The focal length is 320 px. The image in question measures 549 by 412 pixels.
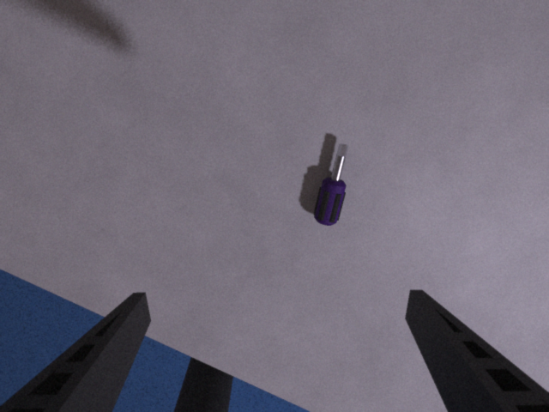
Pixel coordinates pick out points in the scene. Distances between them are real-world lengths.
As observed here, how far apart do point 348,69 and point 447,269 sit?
22.5 cm

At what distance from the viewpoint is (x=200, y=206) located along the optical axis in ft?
1.022

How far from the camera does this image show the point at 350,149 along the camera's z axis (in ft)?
0.962

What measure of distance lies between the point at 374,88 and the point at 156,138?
0.196 metres

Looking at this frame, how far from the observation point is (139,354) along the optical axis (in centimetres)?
136.7

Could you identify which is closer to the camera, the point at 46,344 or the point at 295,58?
the point at 295,58

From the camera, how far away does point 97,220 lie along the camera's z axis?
1.037ft

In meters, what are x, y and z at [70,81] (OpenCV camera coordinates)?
(-0.174, -0.106, 0.274)

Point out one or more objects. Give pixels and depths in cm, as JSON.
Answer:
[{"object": "screwdriver", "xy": [332, 192], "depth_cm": 28.3}]

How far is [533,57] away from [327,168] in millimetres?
191

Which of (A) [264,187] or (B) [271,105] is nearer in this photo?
(B) [271,105]

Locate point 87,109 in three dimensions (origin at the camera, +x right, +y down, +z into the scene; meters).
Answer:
(-0.164, -0.084, 0.282)

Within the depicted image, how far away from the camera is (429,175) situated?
30.1cm

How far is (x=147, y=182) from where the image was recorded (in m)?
0.304

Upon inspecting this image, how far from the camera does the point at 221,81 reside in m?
0.274

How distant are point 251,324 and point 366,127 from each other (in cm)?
23.8

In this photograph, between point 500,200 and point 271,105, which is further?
point 500,200

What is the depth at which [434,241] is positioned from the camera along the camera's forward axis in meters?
0.324
